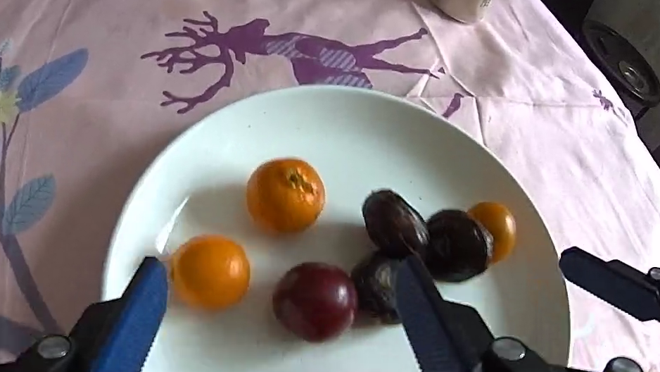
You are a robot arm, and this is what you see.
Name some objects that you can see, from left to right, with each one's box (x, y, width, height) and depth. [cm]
1. dark brown date: [351, 251, 50, 74]; 20.4 cm
2. dark brown date: [362, 190, 67, 69]; 21.0 cm
3. dark brown date: [424, 209, 70, 73]; 20.9 cm

